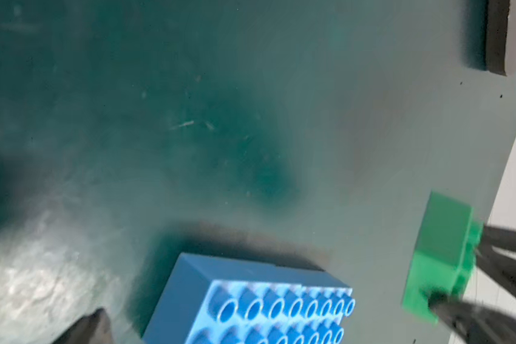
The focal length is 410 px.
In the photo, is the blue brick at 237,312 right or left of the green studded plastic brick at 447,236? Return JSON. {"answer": "left"}
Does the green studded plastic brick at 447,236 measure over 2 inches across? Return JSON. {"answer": false}
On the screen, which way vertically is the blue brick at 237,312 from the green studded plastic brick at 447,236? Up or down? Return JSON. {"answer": "down"}
